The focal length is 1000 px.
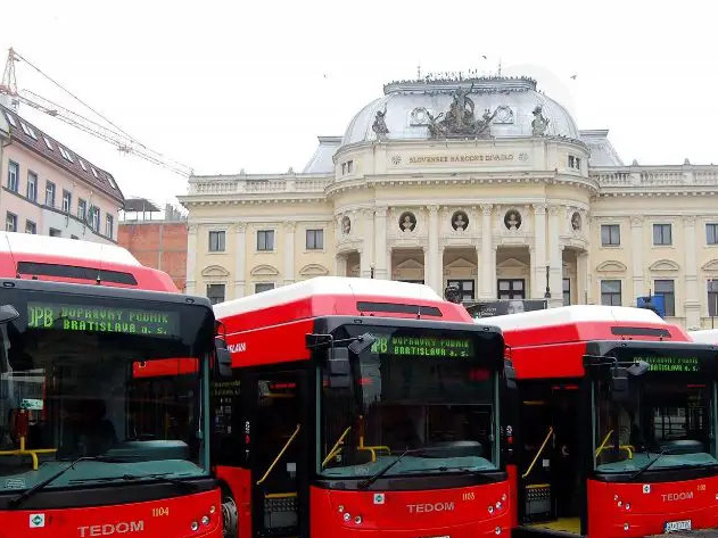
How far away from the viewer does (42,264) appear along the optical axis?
29.8 ft

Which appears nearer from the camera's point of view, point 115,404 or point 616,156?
point 115,404

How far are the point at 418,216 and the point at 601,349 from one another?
44894 mm

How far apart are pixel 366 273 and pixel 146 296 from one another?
4769 centimetres

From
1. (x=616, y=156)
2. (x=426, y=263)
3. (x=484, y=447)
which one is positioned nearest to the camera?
(x=484, y=447)

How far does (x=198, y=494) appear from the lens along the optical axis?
29.4 ft

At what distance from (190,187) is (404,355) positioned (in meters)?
52.8

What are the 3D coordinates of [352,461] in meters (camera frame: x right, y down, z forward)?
(-0.07, 1.94, 10.10)

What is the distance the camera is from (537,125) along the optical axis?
5658cm

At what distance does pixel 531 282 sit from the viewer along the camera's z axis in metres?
55.9

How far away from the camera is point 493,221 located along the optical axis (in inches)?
2221

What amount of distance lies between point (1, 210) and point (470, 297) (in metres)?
25.8

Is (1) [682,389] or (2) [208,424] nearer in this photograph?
(2) [208,424]

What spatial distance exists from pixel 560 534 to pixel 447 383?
3.30 m

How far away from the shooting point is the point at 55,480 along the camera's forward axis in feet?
26.6

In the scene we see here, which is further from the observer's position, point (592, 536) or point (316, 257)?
point (316, 257)

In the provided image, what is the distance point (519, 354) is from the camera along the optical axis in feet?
45.6

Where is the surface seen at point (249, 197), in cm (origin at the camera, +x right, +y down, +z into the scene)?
(-656, -431, 6081)

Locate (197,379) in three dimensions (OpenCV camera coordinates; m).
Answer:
(-1.46, 1.00, 9.15)

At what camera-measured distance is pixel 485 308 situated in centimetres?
2205

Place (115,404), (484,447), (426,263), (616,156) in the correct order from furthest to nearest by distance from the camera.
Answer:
(616,156)
(426,263)
(484,447)
(115,404)

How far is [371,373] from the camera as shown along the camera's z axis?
33.2ft

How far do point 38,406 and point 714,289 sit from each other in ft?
178
